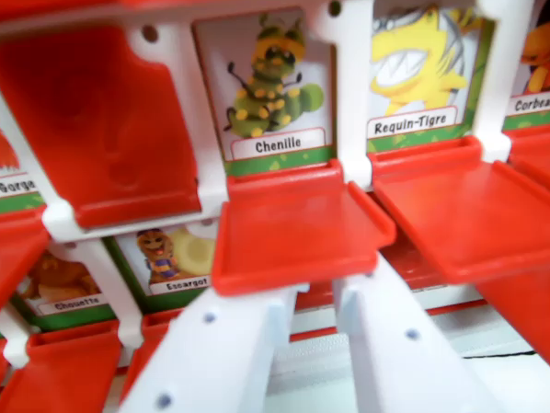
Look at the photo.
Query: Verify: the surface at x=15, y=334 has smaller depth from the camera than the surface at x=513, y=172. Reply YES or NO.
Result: NO.
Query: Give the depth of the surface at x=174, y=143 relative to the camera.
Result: 63 millimeters.
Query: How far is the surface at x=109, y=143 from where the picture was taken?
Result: 61 millimeters.
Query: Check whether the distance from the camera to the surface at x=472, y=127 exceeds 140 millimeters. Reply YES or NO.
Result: NO.
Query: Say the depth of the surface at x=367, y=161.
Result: 71 millimeters.
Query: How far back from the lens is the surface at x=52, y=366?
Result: 87 millimeters.
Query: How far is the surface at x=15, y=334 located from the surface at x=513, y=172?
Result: 130 millimeters.
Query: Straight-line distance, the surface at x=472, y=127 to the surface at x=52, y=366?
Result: 122 millimeters.
